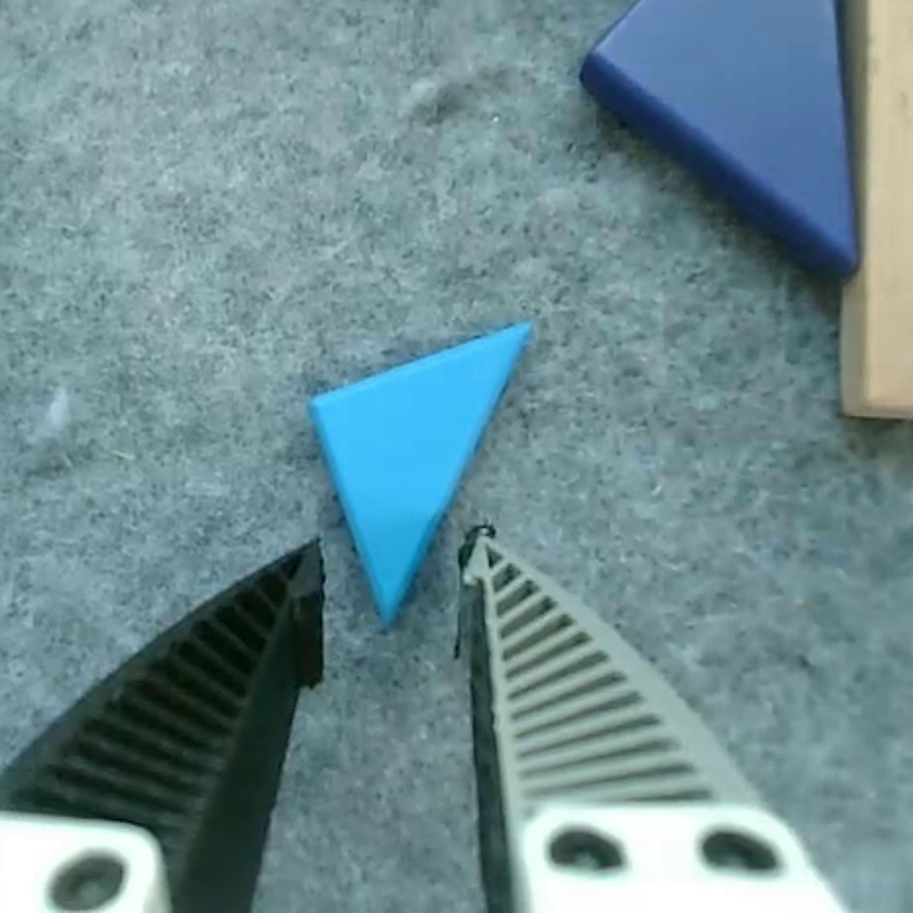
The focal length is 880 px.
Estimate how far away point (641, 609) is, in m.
0.129
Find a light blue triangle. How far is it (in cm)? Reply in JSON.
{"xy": [409, 442], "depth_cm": 12.7}
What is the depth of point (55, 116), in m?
0.148
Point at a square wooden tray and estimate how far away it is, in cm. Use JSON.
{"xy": [908, 207], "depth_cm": 11.9}
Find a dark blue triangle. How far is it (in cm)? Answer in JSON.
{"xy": [751, 87], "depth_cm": 12.4}
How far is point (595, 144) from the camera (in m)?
0.135
